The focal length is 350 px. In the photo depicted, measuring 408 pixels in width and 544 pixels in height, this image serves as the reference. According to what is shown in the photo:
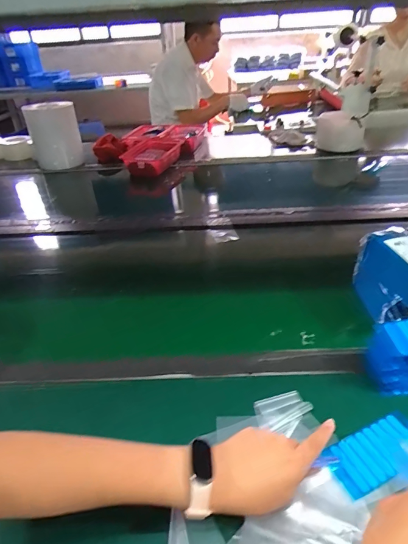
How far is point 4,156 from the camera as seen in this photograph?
1.380 m

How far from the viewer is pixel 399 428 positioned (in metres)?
0.406

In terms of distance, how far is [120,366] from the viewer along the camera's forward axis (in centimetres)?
50.8

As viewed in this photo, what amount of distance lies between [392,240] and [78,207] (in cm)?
109.2

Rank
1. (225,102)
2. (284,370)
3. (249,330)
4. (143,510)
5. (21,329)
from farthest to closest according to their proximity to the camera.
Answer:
(225,102)
(249,330)
(21,329)
(284,370)
(143,510)

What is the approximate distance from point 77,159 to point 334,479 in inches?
50.75

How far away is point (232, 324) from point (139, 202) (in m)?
0.659

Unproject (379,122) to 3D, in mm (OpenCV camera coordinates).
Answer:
(792, -674, 1591)

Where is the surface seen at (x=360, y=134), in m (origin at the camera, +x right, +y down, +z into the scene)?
(0.548, -0.482, 1.232)

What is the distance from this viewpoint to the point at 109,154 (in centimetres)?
131.1

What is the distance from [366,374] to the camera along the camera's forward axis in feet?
1.543

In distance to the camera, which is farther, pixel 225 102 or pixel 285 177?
pixel 225 102

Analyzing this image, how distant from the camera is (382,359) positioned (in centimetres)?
43.3

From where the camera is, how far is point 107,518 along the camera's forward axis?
14.12 inches

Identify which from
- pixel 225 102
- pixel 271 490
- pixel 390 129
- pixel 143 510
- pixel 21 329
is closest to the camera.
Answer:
pixel 271 490

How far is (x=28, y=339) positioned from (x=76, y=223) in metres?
0.351

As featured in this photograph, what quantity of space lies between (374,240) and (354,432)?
281 millimetres

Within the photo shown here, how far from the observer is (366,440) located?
0.401m

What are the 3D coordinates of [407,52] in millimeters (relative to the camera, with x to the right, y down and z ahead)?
(1110, -1199, 1921)

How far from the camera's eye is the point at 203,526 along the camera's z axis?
343mm

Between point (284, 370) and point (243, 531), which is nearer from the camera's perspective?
point (243, 531)

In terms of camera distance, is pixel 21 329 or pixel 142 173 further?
pixel 142 173

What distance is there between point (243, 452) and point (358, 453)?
148 mm
